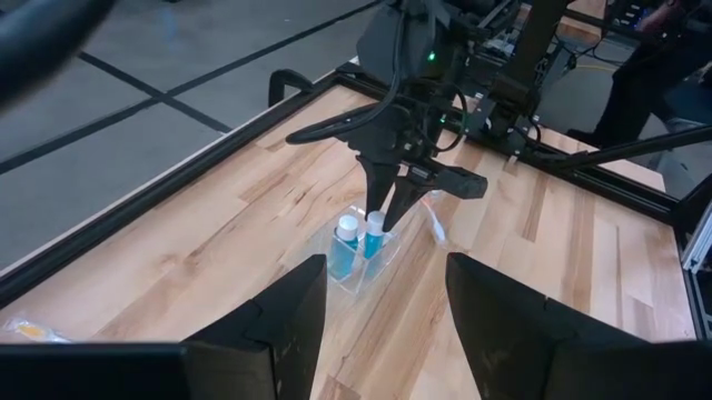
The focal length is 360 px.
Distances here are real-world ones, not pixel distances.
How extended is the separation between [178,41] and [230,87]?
76.5cm

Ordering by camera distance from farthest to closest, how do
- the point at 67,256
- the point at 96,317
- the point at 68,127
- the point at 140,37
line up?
the point at 140,37 → the point at 68,127 → the point at 67,256 → the point at 96,317

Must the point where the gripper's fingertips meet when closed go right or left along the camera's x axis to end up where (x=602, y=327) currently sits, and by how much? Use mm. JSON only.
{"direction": "right", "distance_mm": 33}

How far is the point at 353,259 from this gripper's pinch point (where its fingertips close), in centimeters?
32.9

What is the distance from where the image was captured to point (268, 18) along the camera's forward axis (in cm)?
333.8

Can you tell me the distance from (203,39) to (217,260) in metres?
2.940

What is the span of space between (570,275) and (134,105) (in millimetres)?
2360

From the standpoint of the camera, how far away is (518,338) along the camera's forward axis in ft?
0.225

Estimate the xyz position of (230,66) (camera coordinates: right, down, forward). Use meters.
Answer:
(-0.926, -1.002, 2.609)

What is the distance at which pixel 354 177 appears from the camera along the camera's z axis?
606 millimetres

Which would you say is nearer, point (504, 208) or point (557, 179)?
point (504, 208)

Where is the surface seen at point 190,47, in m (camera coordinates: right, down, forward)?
(-1.265, -1.185, 2.704)

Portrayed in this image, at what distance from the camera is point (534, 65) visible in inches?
23.58

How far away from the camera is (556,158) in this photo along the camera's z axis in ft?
2.283

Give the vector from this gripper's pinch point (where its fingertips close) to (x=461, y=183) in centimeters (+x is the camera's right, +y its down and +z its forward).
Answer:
(8.5, -3.7, 22.4)

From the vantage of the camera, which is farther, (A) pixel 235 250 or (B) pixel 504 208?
(B) pixel 504 208

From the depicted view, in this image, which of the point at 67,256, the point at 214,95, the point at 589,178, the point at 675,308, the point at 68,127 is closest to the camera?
the point at 67,256

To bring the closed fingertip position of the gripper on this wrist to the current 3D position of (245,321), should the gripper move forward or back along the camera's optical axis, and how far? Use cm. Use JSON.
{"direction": "back", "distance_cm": 4.5}

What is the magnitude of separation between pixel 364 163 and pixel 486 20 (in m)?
0.179

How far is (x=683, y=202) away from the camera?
0.636 m

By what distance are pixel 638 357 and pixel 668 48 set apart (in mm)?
2024

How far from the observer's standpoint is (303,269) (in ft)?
0.305

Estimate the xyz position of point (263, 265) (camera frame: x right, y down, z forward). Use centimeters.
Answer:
(-12.0, 7.7, 45.6)

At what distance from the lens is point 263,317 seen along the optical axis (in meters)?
0.067

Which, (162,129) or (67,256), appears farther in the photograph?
(162,129)

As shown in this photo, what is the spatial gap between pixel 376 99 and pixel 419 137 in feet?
1.621

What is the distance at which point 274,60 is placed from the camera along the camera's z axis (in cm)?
277.2
